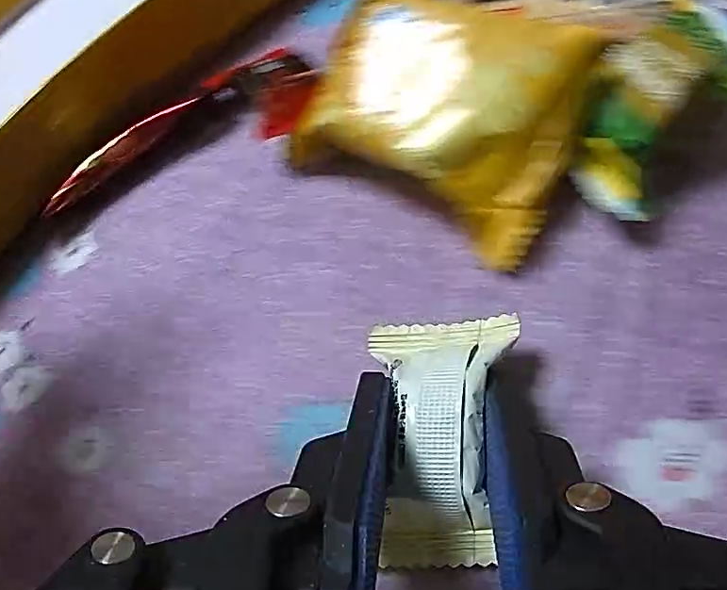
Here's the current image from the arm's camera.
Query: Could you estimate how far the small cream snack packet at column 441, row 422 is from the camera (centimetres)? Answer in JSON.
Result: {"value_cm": 11.0}
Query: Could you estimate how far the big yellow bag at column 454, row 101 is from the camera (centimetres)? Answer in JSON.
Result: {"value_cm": 13.5}
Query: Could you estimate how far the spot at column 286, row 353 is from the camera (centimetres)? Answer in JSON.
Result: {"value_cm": 15.2}
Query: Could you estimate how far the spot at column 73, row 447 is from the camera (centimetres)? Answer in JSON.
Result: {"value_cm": 15.6}
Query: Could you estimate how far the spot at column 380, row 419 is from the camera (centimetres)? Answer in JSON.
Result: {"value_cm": 10.5}
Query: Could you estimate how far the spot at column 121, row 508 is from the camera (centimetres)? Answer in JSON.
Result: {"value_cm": 14.2}
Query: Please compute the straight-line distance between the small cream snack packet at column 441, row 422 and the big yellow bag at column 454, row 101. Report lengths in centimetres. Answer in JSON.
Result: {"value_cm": 7.7}
